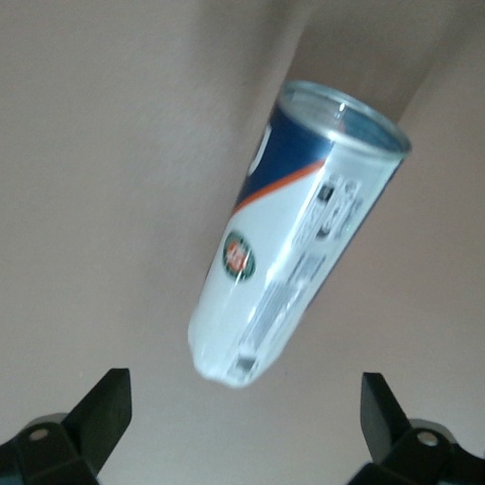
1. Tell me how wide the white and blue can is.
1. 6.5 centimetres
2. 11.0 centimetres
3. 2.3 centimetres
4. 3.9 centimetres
1.
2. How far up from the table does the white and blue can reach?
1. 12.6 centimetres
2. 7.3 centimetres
2.
